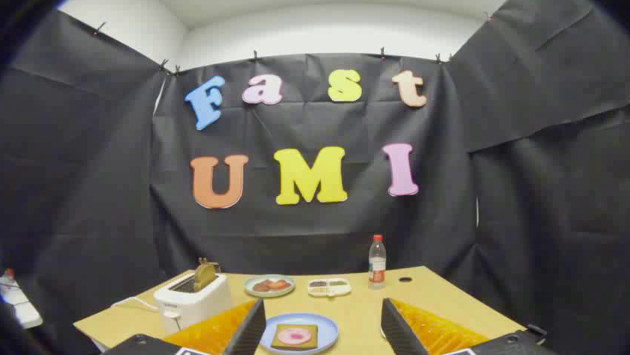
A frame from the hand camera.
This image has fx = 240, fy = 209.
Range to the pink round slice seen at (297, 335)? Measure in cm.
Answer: Approximately 42.3 centimeters.
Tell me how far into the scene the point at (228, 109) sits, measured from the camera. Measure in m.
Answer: Approximately 1.284 meters.
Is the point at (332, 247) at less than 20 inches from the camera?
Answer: no
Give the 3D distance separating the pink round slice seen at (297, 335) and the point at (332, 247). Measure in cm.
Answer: Around 70.2 centimeters.
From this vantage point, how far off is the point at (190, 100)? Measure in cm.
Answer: It's about 129.2 centimeters away.
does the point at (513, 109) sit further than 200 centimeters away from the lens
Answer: no
